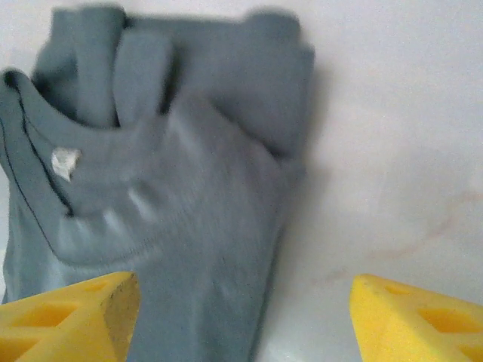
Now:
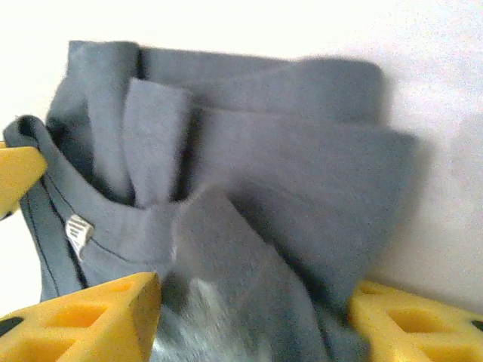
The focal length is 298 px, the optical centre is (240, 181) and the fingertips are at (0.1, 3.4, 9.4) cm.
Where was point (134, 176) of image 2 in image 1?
[121, 109]
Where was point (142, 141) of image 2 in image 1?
[132, 77]
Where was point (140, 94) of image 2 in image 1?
[132, 41]
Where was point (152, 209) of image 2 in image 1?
[140, 125]
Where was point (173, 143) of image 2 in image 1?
[161, 76]
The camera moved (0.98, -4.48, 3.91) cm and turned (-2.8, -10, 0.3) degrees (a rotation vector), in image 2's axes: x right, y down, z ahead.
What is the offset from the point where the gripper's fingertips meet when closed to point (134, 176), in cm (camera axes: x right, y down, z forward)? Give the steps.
Same point in image 1: (121, 109)
Lens distortion: small
Without the rotation = (121, 109) rotated by (2.8, 10, -0.3) degrees = (176, 98)
Shift in y = 98 − 176 = -78 px
Pixels from centre = 98 − 181 = -83 px
Depth = (focal length × move down − pixels from centre × move ahead) ÷ shift = (298 × (-4.48) − (-83) × 3.91) ÷ (-78) = (-1335.04 − (-324.53)) ÷ (-78) = -1010.51 ÷ (-78) = 13.0 cm
Right of the camera = (x − centre x) × depth ÷ focal length = (134 − 240) × 13.0 ÷ 298 = -4.6 cm
Down from the camera = (y − centre y) × depth ÷ focal length = (176 − 181) × 13.0 ÷ 298 = -0.2 cm
Offset = (right, down, depth) − fingertips = (-4.6, -0.2, 13.0) − (0.1, 3.4, 9.4) = (-4.7, -3.6, 3.6) cm
Would the fingertips close on that exact spot? no
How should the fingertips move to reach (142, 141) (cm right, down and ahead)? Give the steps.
Same point in image 1: (132, 77)
Lens distortion: small
Without the rotation = (132, 77) rotated by (2.8, 10, -0.3) degrees = (186, 66)
Shift in y = 66 − 141 = -75 px
Pixels from centre = 66 − 181 = -115 px
Depth = (focal length × move down − pixels from centre × move ahead) ÷ shift = (298 × (-4.48) − (-115) × 3.91) ÷ (-75) = (-1335.04 − (-449.65)) ÷ (-75) = -885.39 ÷ (-75) = 11.8 cm
Right of the camera = (x − centre x) × depth ÷ focal length = (142 − 240) × 11.8 ÷ 298 = -3.9 cm
Down from the camera = (y − centre y) × depth ÷ focal length = (141 − 181) × 11.8 ÷ 298 = -1.6 cm
Offset = (right, down, depth) − fingertips = (-3.9, -1.6, 11.8) − (0.1, 3.4, 9.4) = (-4.0, -5.0, 2.4) cm
Would the fingertips close on that exact spot? no
